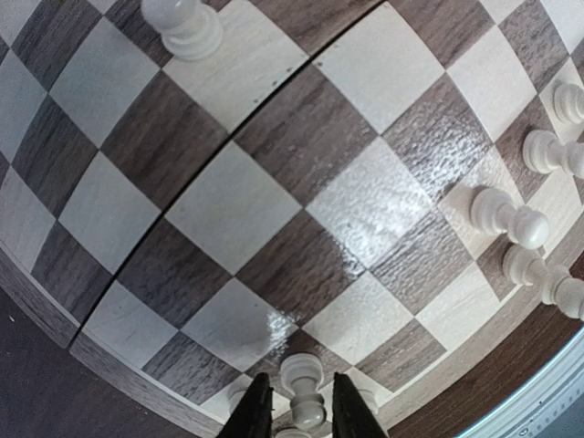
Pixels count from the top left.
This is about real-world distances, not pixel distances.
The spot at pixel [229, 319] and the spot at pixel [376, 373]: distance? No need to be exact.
around 6 cm
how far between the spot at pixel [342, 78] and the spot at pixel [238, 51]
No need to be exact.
around 3 cm
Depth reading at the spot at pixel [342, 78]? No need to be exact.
around 8 cm
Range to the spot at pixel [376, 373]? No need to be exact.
around 11 cm
